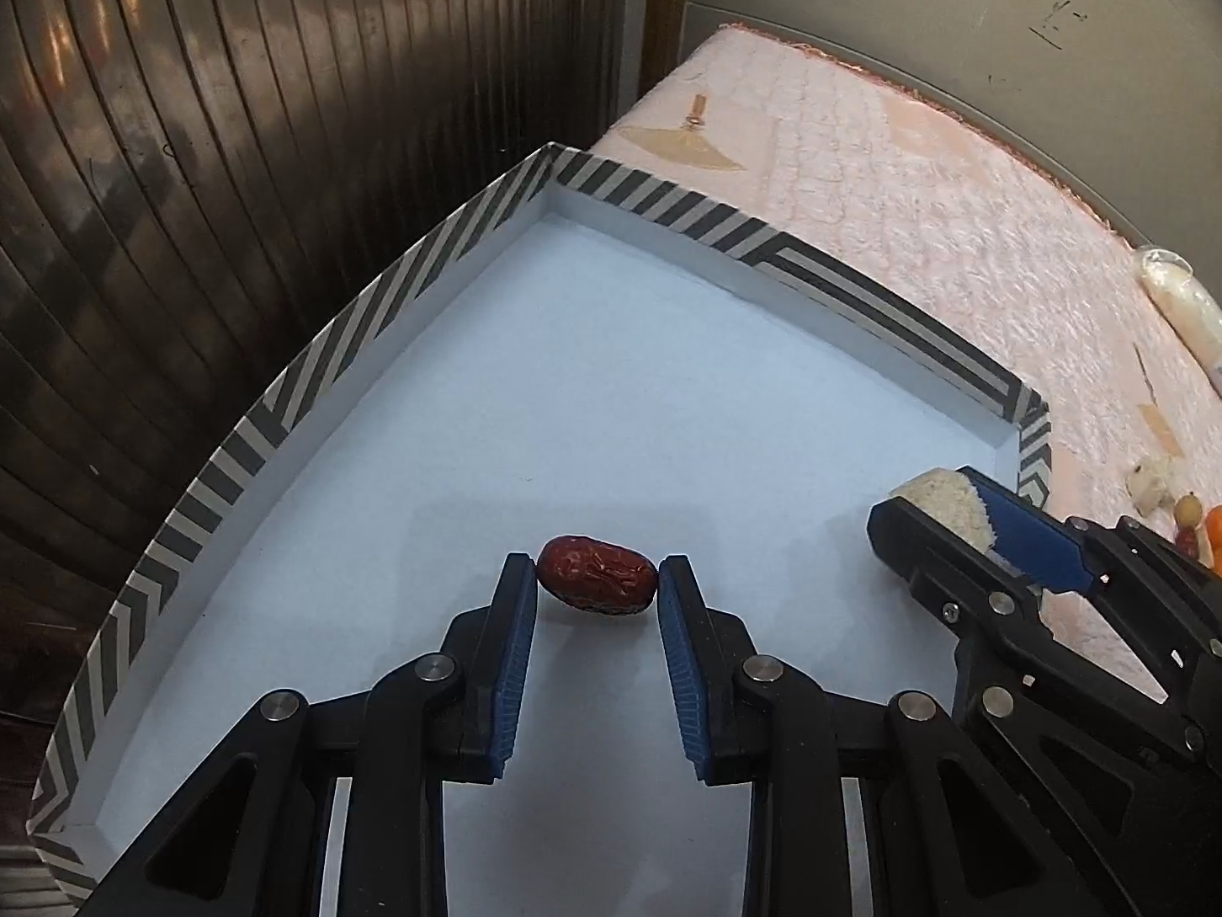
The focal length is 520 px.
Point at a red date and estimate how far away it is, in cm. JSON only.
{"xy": [595, 586], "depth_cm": 11.4}
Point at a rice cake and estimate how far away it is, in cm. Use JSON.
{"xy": [943, 498], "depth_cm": 12.0}
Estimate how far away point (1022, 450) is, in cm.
14.7
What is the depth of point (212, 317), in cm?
21.1
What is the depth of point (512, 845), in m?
0.104
